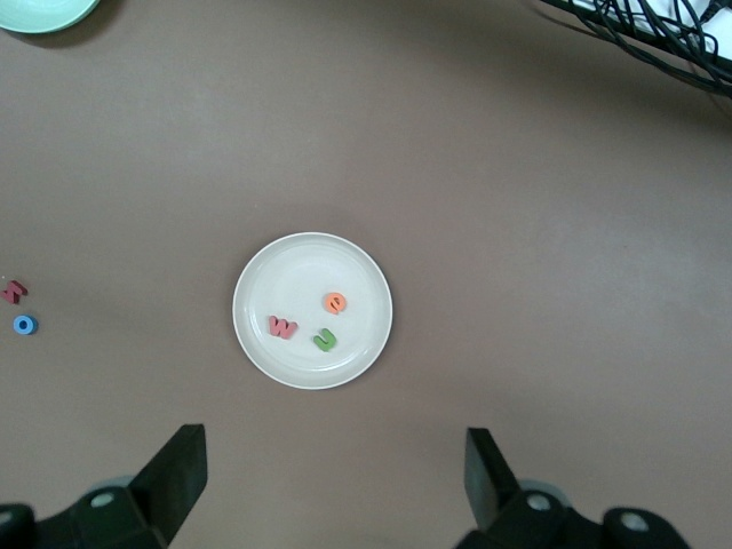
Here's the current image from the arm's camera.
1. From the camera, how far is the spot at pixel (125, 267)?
0.570m
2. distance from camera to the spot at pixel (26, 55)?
0.546m
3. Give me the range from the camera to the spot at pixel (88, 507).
0.102m
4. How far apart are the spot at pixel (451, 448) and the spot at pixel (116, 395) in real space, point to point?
0.455m
